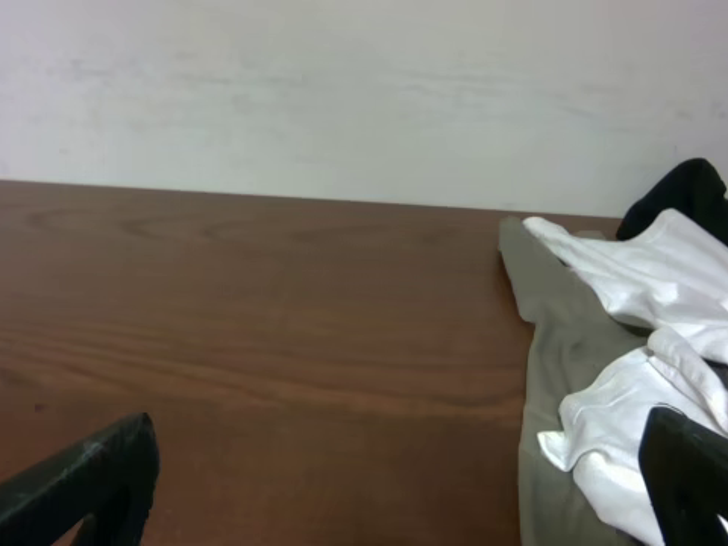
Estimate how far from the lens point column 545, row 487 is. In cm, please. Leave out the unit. 26.1
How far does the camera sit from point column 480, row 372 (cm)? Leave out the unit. 35.4
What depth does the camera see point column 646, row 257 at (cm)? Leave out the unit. 42.9
